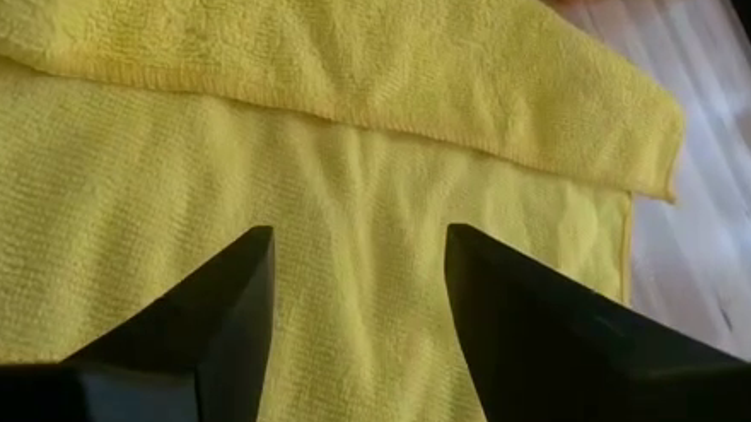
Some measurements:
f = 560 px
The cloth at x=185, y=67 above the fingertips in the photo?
Yes.

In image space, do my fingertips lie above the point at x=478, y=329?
Yes.

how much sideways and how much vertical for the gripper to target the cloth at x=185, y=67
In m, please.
Left: 0.047 m, up: 0.023 m.

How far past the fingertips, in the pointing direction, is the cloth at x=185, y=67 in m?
0.062 m.

